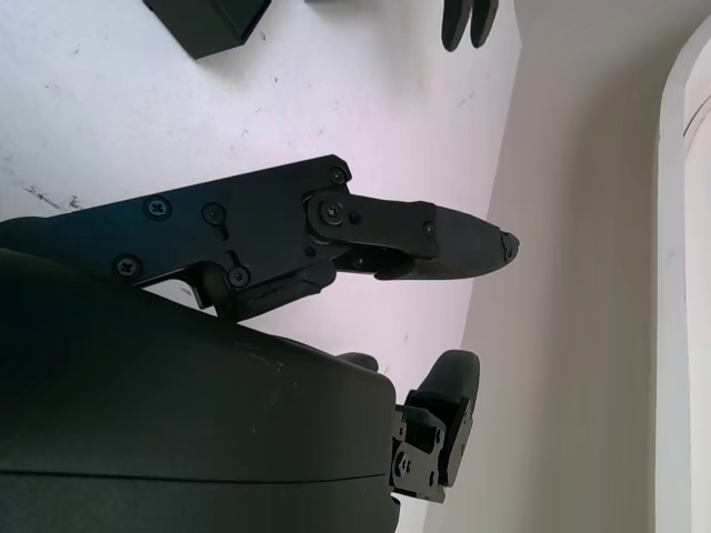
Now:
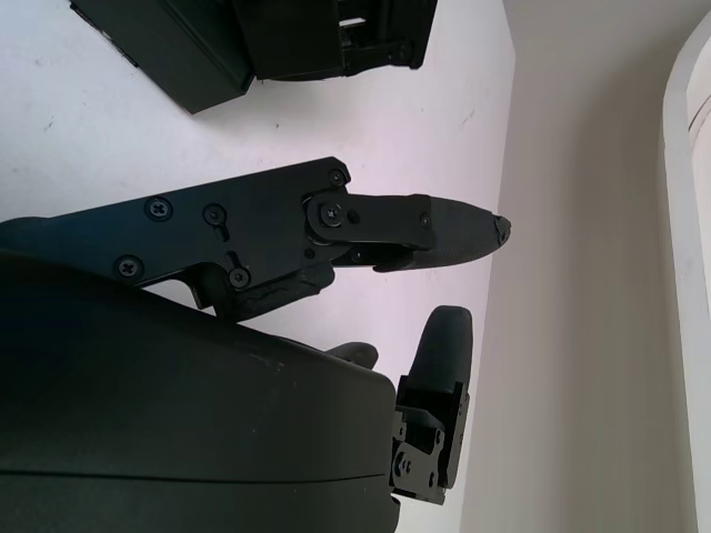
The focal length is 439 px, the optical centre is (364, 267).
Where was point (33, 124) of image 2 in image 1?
[51, 49]
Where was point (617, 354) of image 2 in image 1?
[596, 337]
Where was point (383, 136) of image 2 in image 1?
[380, 104]
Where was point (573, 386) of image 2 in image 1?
[552, 366]
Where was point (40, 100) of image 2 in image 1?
[58, 28]
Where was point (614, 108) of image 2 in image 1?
[615, 101]
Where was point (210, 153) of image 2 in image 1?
[211, 98]
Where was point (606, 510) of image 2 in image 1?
[572, 482]
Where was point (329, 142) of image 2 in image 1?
[325, 103]
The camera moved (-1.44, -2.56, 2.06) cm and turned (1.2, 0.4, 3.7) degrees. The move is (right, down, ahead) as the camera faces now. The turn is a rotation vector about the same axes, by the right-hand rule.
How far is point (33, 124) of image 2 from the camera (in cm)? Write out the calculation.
Same point in image 1: (51, 49)
Lens distortion: small
With the camera's turn undone = (51, 49) rotated by (-1.2, -0.4, -3.7) degrees = (36, 80)
Shift in y = 80 − 124 = -44 px
Pixels from centre = 80 − 267 = -187 px
Depth = (focal length × move down − pixels from centre × move ahead) / shift = (439 × (-2.56) − (-187) × 2.06) / (-44) = (-1123.84 − (-385.22)) / (-44) = -738.62 / (-44) = 16.8 cm
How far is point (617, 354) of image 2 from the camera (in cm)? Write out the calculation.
Same point in image 1: (596, 337)
Lens distortion: small
With the camera's turn undone = (596, 337) rotated by (-1.2, -0.4, -3.7) degrees = (597, 331)
Shift in y = 331 − 354 = -23 px
Pixels from centre = 331 − 267 = 64 px
Depth = (focal length × move down − pixels from centre × move ahead) / shift = (439 × (-2.56) − 64 × 2.06) / (-23) = (-1123.84 − 131.84) / (-23) = -1255.68 / (-23) = 54.6 cm
